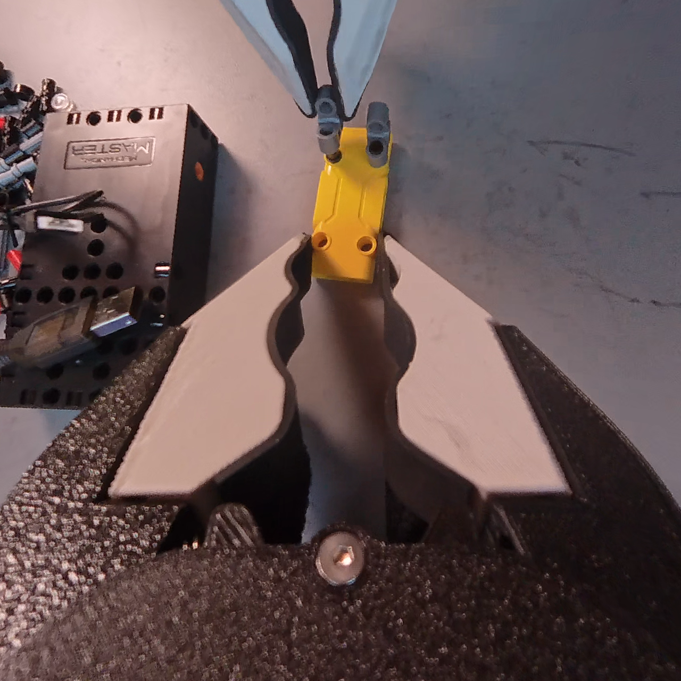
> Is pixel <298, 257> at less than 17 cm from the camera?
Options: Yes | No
Yes
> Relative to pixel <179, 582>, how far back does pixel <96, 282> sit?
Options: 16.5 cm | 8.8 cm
8.8 cm
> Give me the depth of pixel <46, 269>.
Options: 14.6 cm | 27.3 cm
14.6 cm
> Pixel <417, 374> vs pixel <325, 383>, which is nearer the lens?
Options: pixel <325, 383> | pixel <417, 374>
pixel <417, 374>
